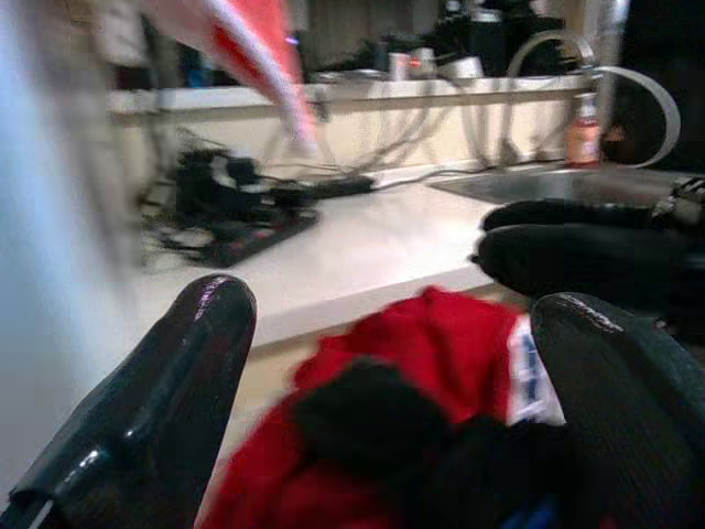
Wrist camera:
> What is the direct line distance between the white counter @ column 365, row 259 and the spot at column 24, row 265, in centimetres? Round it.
about 42 cm
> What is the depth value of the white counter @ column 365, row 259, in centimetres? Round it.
about 56 cm
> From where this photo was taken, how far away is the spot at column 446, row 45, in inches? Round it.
about 34 in
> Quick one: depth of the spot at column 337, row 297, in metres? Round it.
about 0.47 m
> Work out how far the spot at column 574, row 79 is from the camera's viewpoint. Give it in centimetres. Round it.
about 97 cm
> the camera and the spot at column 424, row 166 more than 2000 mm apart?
no
